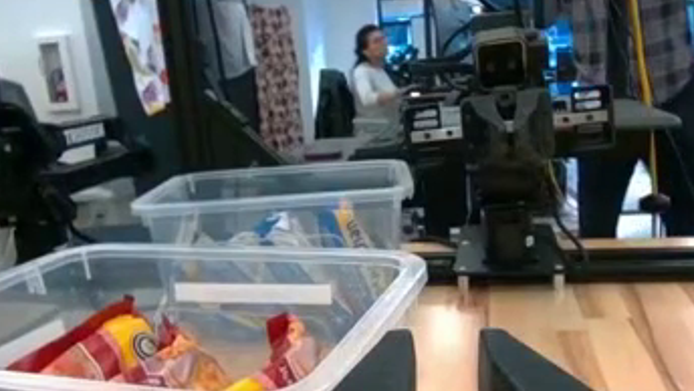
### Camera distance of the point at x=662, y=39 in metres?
About 1.35 meters

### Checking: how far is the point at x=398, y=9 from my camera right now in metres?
About 5.77 meters

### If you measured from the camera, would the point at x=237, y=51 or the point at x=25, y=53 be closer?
The point at x=25, y=53

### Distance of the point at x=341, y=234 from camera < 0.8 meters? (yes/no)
Yes

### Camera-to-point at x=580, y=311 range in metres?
About 0.64 meters

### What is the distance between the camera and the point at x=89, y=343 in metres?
About 0.35 meters

